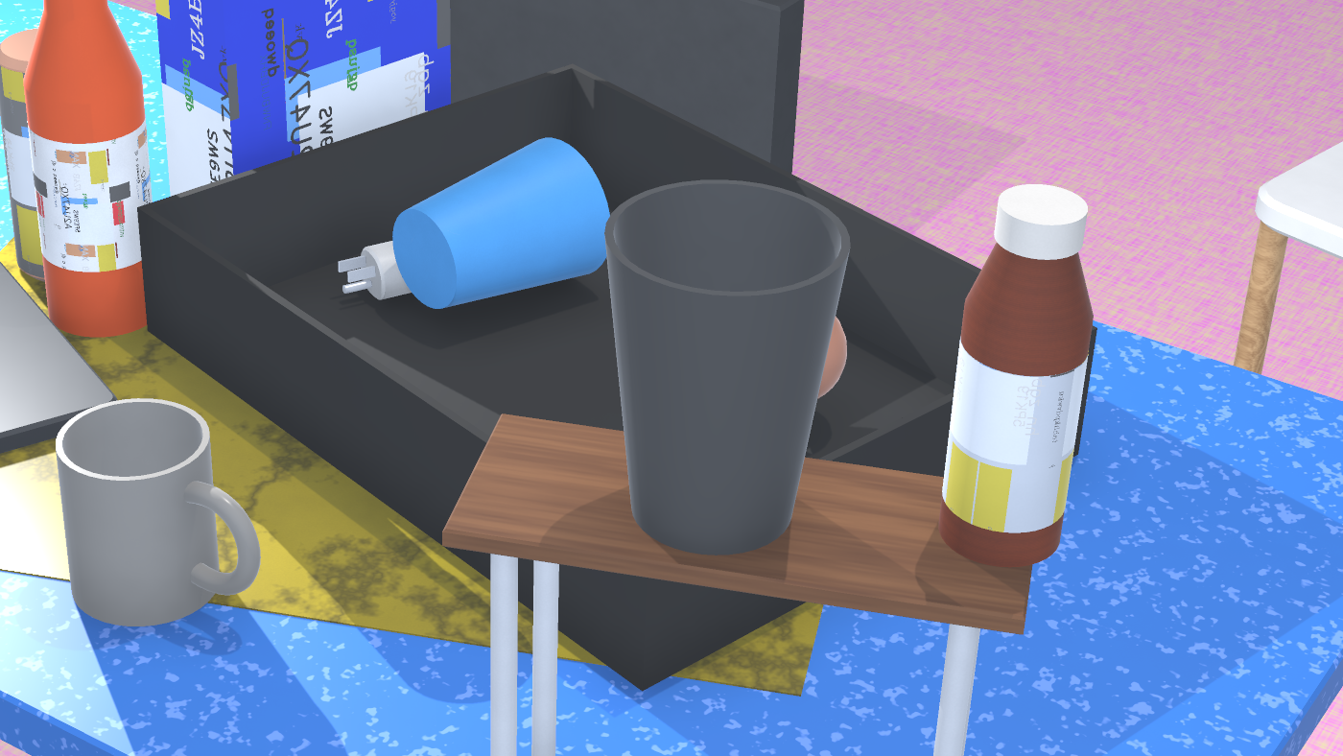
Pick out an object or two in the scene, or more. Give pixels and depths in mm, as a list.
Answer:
- bottle [1019,384]: 825 mm
- cup [720,354]: 809 mm

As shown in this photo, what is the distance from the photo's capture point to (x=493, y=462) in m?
0.91

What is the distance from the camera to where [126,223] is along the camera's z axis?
4.182 ft

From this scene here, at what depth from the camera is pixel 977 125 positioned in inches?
135.51

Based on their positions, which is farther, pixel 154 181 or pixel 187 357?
pixel 154 181

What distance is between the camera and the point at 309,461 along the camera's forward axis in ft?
3.96

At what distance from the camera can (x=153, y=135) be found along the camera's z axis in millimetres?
1514

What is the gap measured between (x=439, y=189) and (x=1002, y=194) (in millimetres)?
641

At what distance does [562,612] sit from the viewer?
1.09 metres

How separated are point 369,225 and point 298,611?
0.34m

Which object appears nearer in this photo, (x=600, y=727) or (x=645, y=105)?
(x=600, y=727)

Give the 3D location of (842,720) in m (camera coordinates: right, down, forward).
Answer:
(0.074, 0.149, 1.053)

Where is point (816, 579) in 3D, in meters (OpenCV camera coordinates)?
(0.051, 0.071, 0.853)

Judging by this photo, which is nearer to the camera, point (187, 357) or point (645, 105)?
point (187, 357)

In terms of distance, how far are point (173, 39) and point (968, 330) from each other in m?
0.64

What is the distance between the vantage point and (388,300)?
4.401 ft

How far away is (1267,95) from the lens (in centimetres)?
356.9

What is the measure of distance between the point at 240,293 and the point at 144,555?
0.19m
